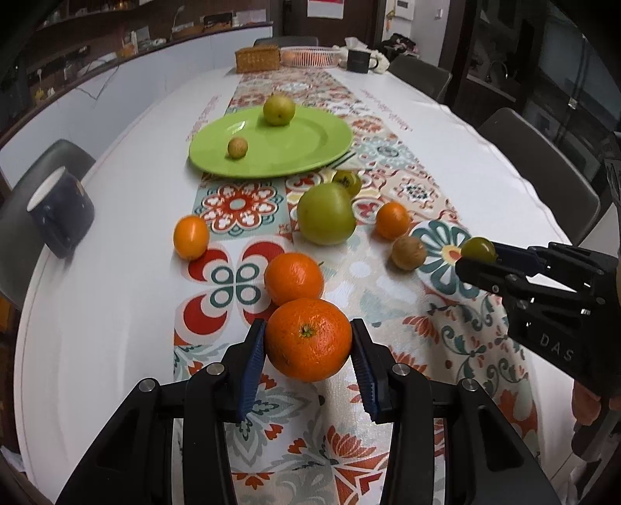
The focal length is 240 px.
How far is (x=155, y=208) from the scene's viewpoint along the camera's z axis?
227 millimetres

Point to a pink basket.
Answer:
[309,56]

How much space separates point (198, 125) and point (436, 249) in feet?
1.417

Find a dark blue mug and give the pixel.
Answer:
(60, 212)

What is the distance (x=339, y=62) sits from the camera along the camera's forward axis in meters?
0.713

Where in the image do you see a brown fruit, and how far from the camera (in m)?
(409, 253), 0.172 m

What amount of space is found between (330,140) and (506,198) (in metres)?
0.290

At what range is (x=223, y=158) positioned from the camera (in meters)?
0.261

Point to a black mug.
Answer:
(359, 60)

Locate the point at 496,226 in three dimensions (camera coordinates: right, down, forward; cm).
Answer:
(23.9, -4.8, 22.9)

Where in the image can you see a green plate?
(310, 144)

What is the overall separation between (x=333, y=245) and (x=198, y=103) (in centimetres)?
53.6

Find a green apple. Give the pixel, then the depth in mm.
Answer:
[325,213], 168 mm

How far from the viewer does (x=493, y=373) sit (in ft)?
0.446

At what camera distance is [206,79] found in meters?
0.636

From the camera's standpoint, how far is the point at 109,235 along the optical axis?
20.6cm

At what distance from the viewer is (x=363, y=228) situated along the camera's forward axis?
0.698ft

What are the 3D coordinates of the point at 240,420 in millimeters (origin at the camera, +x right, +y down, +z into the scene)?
(-21, 49, 61)

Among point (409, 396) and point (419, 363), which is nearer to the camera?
point (409, 396)

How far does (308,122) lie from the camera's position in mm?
320

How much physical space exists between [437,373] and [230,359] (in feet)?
0.469
